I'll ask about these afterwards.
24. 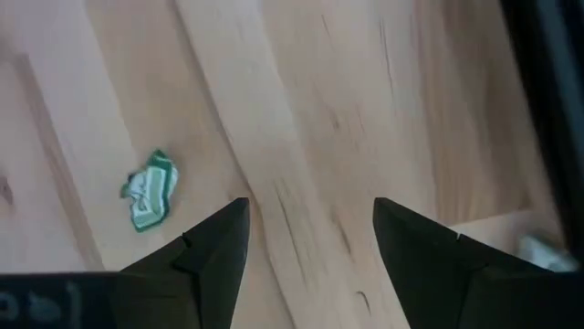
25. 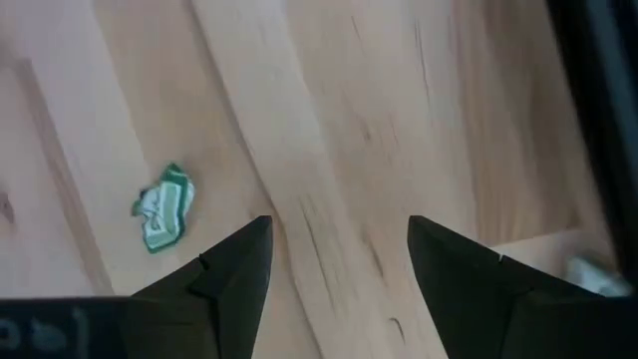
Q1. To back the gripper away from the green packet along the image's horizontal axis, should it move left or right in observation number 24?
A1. Right.

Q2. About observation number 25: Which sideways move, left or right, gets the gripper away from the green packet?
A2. Right.

